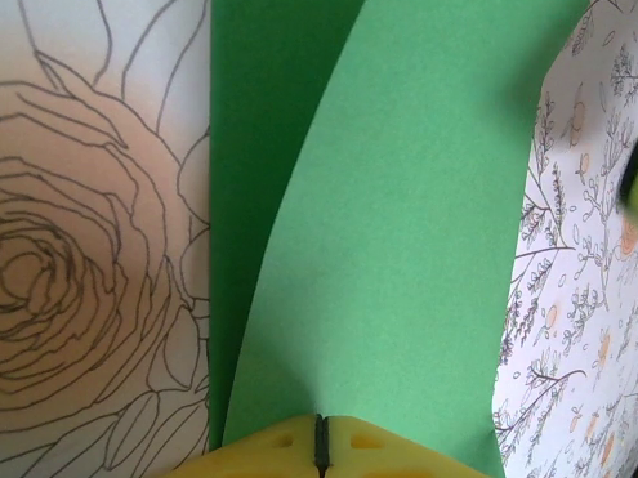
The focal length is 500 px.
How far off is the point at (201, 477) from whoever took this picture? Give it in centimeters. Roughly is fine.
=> 7 cm.
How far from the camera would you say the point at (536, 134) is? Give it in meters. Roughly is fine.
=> 0.14 m.
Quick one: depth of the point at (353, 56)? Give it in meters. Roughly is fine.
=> 0.08 m.
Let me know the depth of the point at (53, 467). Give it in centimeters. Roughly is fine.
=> 6 cm.
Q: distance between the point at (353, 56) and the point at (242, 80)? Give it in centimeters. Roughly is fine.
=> 2 cm.
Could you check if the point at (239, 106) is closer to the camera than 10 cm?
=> Yes.
